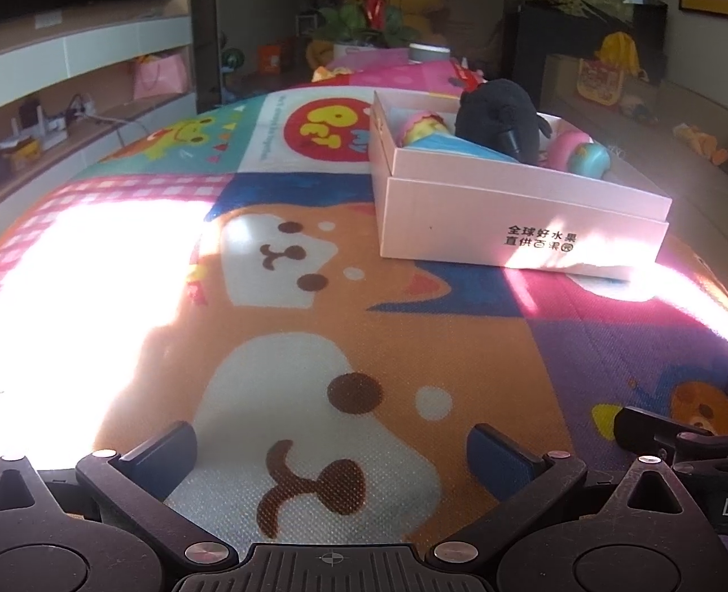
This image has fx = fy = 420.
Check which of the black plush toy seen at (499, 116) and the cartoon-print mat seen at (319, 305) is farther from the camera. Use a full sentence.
Of the pair the black plush toy seen at (499, 116) and the cartoon-print mat seen at (319, 305), the one farther out is the black plush toy.

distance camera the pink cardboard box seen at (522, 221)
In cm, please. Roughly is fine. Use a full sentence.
Along the camera's viewing axis, the pink cardboard box seen at (522, 221) is 24 cm out.

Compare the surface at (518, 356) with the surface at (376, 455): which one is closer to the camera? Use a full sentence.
Between the surface at (518, 356) and the surface at (376, 455), the one that comes first in depth is the surface at (376, 455).

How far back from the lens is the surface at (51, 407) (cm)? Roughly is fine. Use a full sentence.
From the viewpoint of this photo, the surface at (51, 407) is 15 cm away.

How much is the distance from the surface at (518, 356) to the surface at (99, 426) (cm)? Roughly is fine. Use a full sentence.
A straight line from the surface at (518, 356) to the surface at (99, 426) would be 20 cm long.

